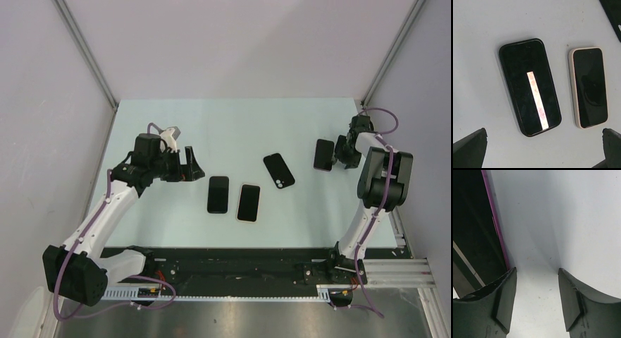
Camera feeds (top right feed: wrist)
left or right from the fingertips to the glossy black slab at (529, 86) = Left.
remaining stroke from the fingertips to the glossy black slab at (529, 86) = 5.9 in.
